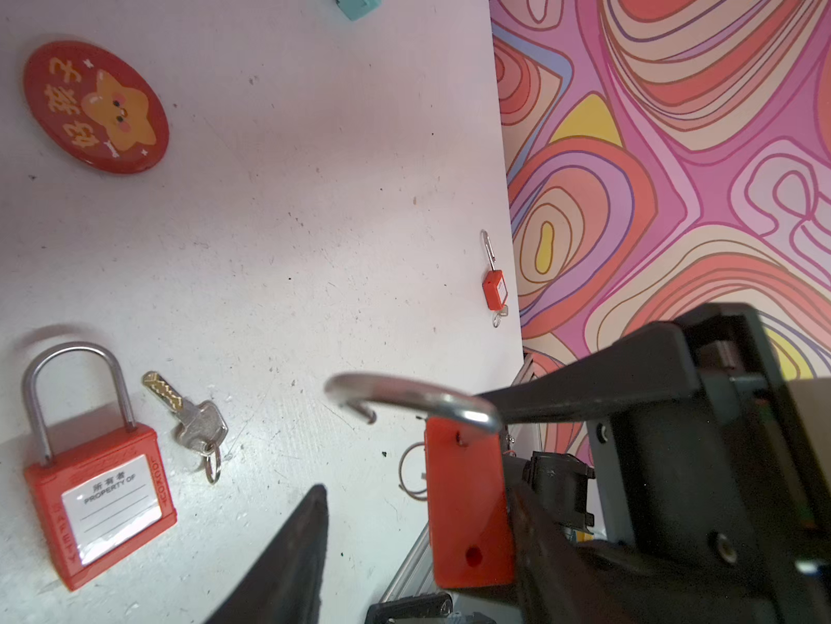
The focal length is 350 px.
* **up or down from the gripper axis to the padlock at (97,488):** Down
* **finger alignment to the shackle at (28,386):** 15.0 cm left and 0.1 cm up
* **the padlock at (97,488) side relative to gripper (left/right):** Left
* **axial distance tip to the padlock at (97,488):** 3.5 cm
